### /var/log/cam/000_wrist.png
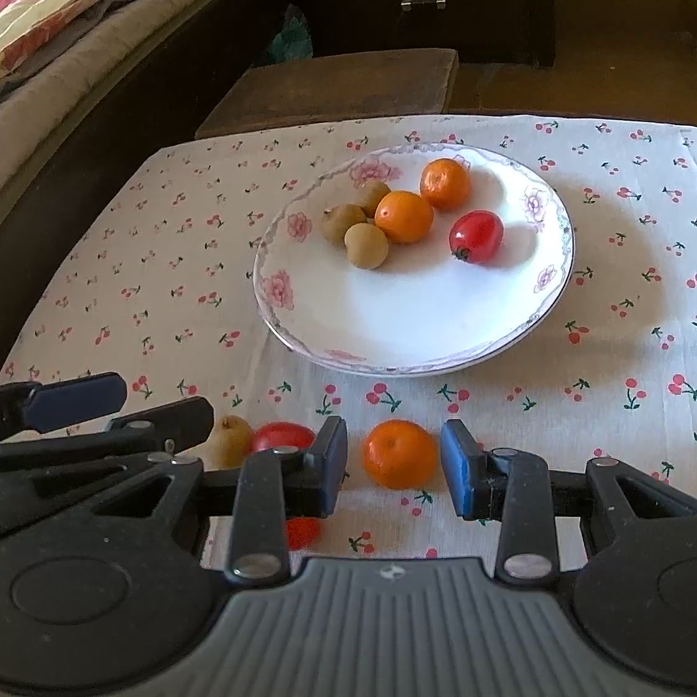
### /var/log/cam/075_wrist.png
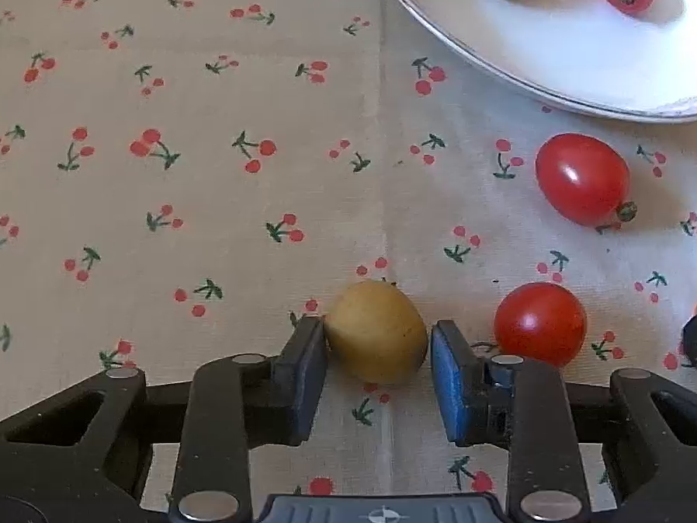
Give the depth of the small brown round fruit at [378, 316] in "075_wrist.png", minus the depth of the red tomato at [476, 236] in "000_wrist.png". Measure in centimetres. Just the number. -11.0
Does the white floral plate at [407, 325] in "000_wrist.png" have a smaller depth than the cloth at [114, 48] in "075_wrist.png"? No
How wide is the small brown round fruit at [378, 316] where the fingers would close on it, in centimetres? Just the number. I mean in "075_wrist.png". 2.9
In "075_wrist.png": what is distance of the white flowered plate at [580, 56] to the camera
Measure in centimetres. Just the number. 24.4
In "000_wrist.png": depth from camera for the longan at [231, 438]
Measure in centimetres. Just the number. 21.6
